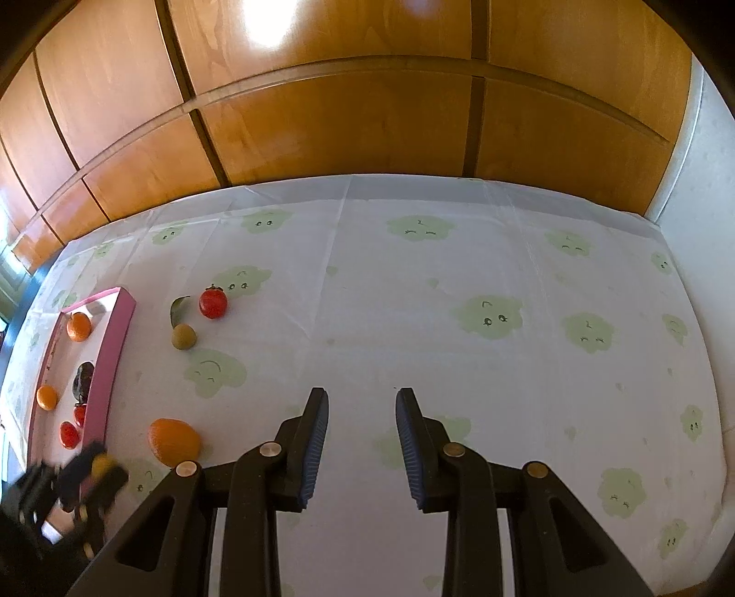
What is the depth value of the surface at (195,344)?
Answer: 23.2 cm.
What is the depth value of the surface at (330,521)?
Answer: 15.0 cm.
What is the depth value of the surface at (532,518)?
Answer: 4.7 cm.
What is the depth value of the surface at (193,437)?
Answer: 16.8 cm.
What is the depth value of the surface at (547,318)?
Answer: 21.5 cm.
